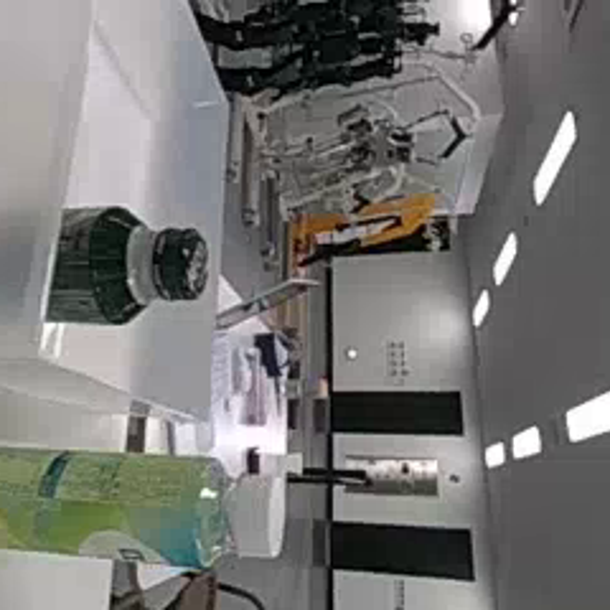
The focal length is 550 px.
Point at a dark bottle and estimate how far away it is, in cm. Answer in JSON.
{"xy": [128, 265], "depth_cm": 27.9}
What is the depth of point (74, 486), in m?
0.29
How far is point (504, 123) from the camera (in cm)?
693.6
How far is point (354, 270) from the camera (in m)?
10.25
